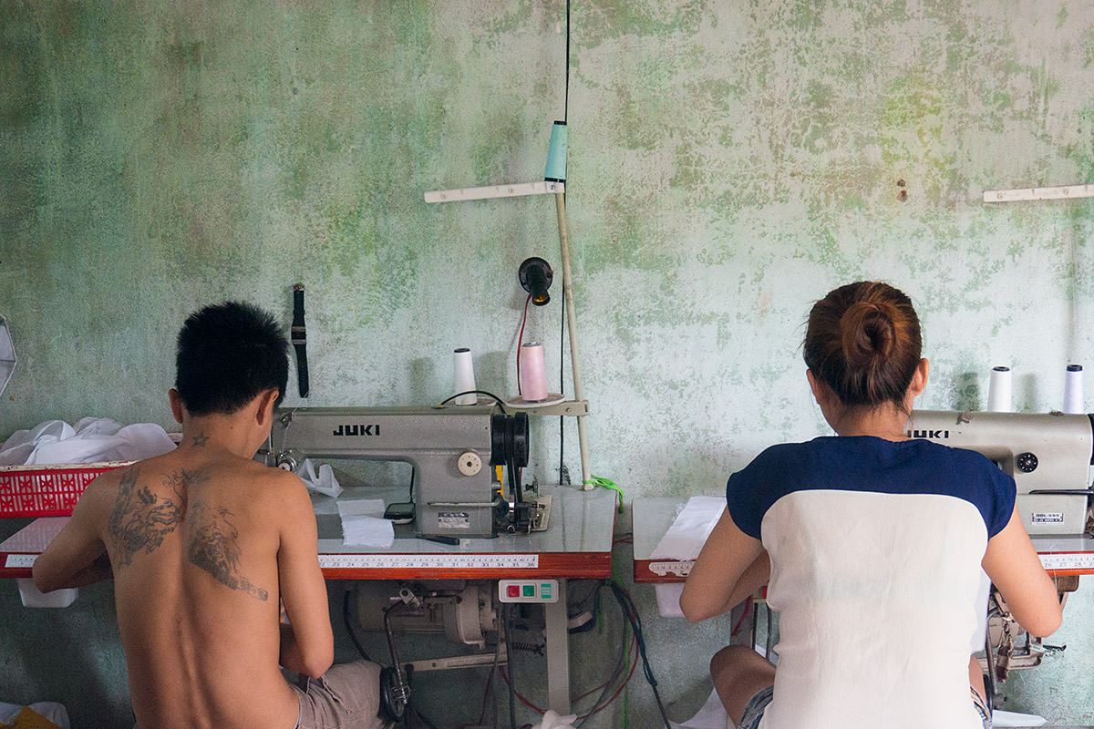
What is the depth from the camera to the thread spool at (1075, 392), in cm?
251.6
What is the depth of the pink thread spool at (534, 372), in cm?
251.8
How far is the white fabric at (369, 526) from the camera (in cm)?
229.3
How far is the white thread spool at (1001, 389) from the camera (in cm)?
248.0
